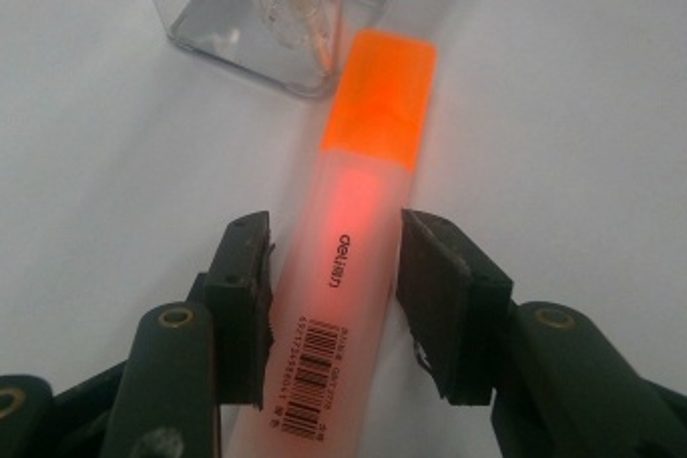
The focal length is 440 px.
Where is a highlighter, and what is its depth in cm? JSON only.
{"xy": [296, 438], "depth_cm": 8.1}
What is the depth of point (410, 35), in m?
0.142
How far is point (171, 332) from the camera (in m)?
0.067
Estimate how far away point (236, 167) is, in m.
0.126
